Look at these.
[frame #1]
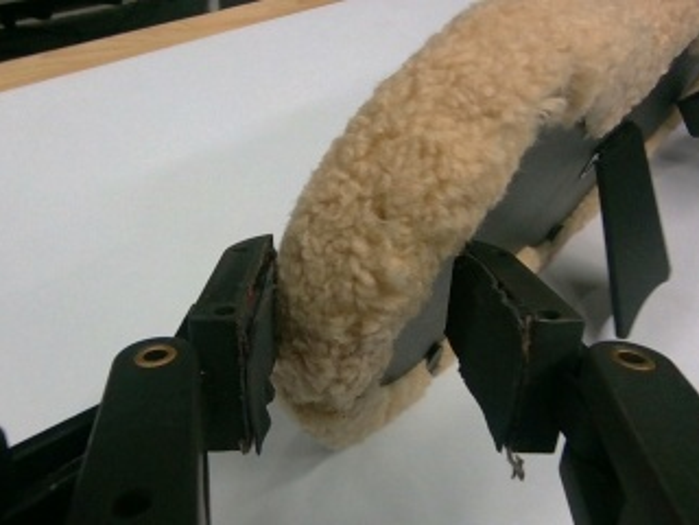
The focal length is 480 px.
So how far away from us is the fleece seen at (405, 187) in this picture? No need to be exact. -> 81 mm.
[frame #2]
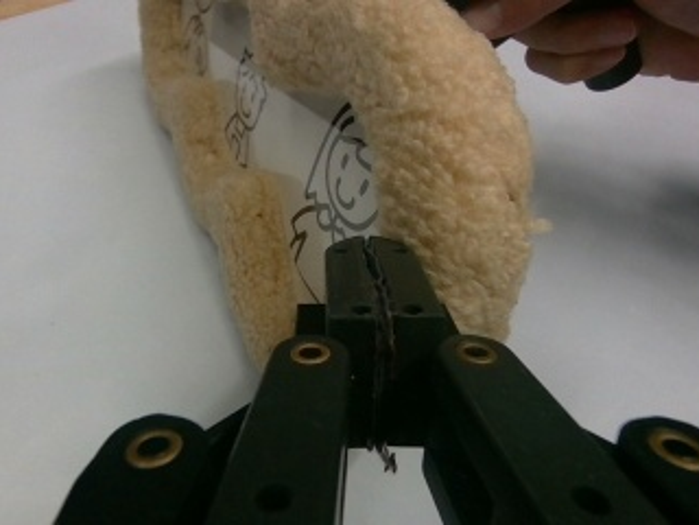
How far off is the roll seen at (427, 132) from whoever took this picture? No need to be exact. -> 103 mm.
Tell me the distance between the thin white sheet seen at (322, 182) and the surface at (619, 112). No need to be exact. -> 305 mm.
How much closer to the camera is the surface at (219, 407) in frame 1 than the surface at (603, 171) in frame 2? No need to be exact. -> 232 mm.
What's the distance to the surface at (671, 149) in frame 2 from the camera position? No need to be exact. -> 337 mm.
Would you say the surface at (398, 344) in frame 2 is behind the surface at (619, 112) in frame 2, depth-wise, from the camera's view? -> No.
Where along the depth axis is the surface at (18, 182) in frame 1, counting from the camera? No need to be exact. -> 234 mm.
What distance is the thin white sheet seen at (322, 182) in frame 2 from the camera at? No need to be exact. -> 168 mm.
